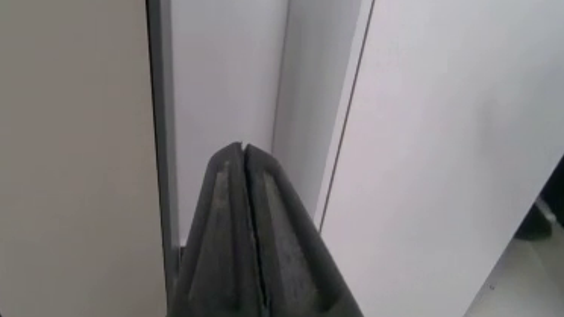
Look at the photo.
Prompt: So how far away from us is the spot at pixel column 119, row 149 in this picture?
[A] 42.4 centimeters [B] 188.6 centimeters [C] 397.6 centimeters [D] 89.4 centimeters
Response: [A]

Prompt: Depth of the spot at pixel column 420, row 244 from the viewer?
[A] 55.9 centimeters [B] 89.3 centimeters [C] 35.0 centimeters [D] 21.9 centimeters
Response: [A]

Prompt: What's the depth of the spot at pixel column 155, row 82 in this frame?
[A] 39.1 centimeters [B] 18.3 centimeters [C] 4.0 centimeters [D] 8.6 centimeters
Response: [A]

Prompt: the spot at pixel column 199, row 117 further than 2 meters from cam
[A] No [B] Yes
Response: [A]

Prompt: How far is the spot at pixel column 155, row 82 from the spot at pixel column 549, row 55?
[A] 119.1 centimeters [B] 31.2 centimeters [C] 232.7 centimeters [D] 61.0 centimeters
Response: [B]

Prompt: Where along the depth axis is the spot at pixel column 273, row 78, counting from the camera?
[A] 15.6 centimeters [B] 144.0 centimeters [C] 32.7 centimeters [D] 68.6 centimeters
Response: [D]

